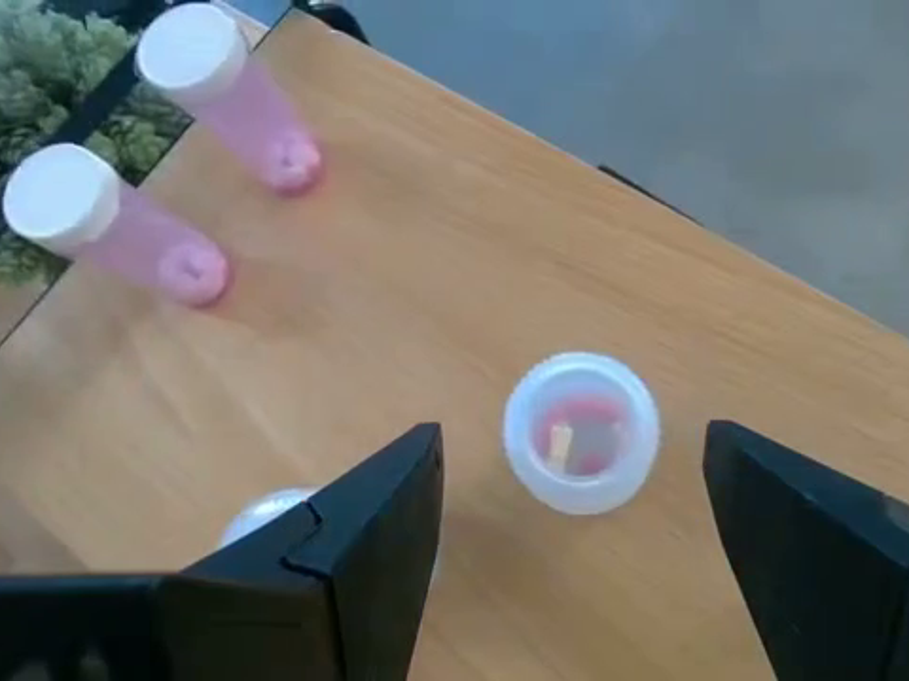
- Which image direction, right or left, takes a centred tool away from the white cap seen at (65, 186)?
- Right
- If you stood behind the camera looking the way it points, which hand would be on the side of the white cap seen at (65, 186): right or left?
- Left
